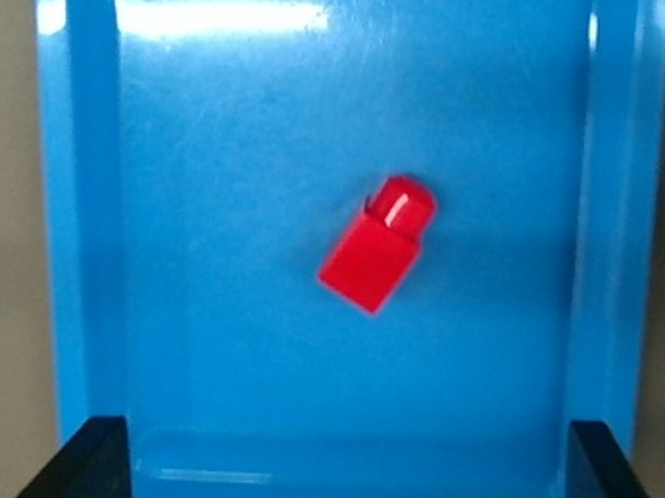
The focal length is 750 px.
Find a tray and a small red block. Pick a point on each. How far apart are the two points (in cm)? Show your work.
Tray: pixel (300, 10), depth ≈ 33.3 cm
Small red block: pixel (377, 250), depth ≈ 32.3 cm
Difference in the image plane ≈ 11.2 cm
Depth difference = 33.3 − 32.3 = 1.0 cm
Distance = √(difference in the image plane² + depth difference²) = √(11.2² + 1.0²) = 11.2 cm
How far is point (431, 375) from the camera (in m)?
0.36
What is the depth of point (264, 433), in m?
0.37
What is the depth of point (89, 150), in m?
0.33
